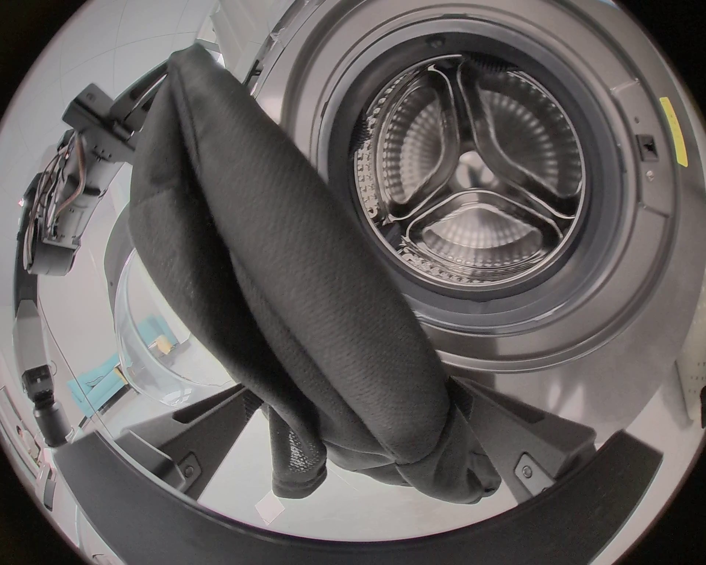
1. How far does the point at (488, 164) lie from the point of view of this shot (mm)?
292 mm
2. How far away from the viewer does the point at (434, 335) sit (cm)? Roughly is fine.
25 cm
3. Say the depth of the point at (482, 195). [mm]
336 mm
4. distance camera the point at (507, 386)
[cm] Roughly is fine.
19 cm
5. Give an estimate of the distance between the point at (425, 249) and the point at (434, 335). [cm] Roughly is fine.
30 cm
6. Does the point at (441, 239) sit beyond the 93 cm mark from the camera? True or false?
false
